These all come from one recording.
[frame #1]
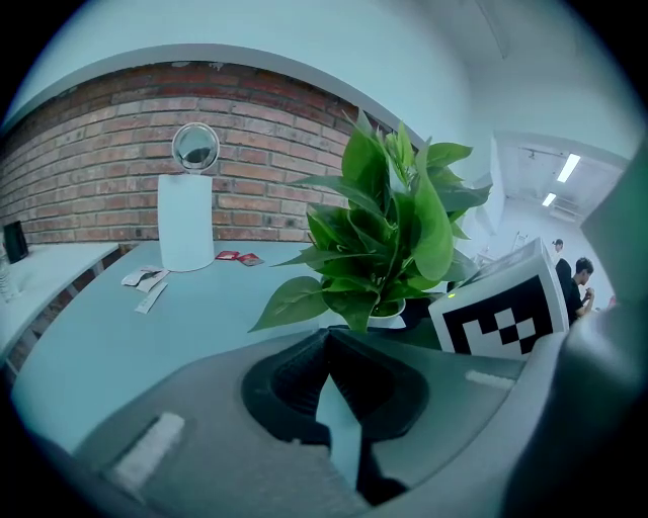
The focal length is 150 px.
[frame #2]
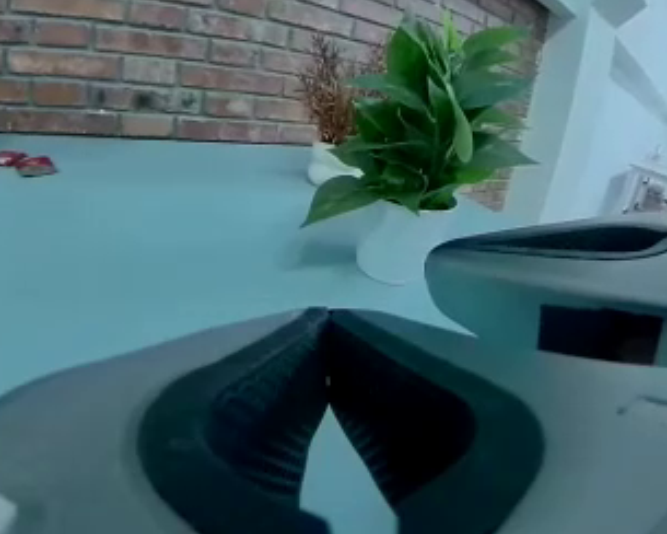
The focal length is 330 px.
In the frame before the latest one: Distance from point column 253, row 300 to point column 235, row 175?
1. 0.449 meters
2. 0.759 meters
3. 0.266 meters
1
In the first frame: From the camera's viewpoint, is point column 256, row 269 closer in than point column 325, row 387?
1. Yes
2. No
2
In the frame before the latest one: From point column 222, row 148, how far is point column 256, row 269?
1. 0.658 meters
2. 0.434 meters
2
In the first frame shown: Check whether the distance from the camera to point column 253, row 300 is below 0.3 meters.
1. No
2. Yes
2
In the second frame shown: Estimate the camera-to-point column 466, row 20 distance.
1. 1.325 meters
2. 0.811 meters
2
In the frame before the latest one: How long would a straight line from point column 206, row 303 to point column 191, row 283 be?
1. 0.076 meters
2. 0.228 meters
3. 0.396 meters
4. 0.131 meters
1
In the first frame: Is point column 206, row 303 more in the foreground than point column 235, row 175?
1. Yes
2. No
1
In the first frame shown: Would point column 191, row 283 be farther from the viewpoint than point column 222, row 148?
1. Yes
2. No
2
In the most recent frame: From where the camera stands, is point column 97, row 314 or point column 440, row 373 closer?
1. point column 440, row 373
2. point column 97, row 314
1
